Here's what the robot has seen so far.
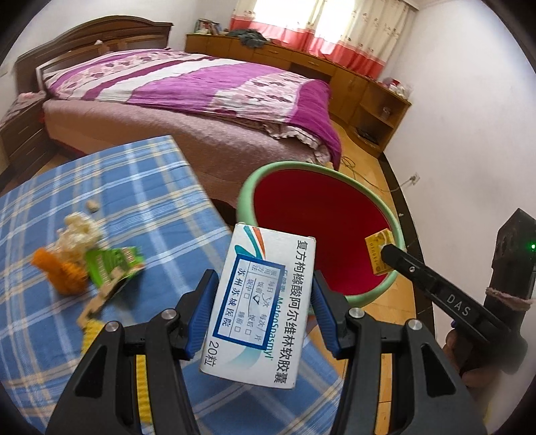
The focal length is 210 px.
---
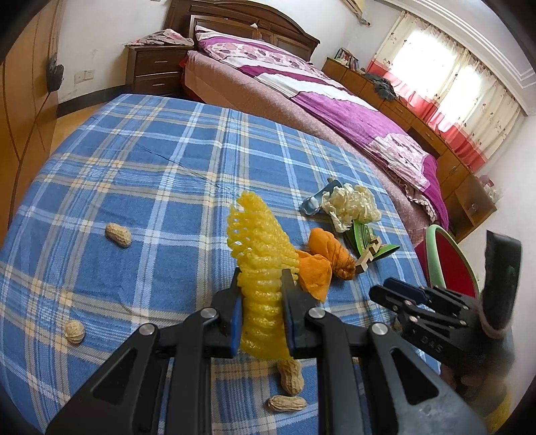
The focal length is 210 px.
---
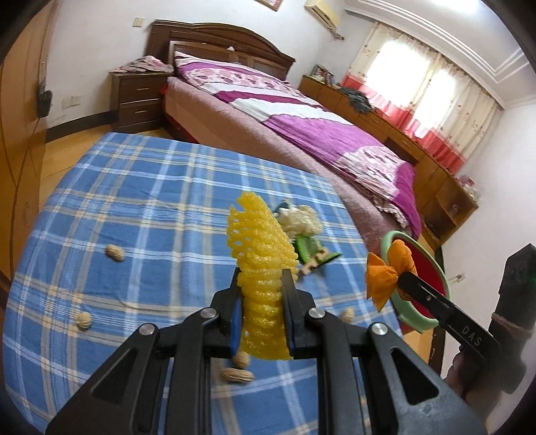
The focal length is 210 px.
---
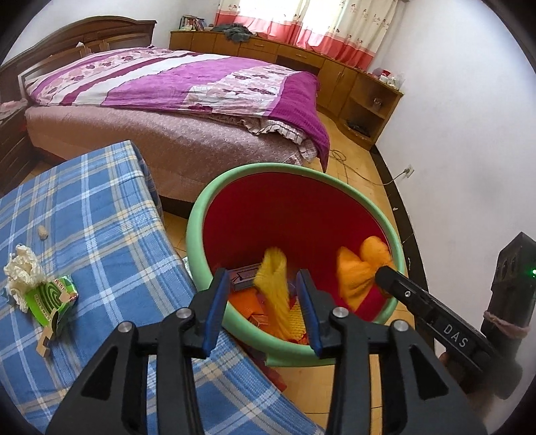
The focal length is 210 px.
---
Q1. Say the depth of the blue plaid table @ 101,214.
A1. approx. 188 mm

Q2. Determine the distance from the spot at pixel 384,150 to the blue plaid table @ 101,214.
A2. approx. 2189 mm

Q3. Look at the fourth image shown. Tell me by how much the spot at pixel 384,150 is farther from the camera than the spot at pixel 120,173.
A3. approx. 1495 mm

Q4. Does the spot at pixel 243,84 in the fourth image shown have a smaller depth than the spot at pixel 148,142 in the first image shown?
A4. no

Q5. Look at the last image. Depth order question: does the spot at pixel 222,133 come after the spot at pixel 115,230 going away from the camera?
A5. yes

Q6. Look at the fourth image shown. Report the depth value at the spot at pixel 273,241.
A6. approx. 373 mm

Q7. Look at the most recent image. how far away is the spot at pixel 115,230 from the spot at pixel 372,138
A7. approx. 2462 mm

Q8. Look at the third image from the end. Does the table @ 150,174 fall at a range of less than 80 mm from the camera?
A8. no

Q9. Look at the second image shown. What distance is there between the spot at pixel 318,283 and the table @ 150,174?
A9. approx. 198 mm

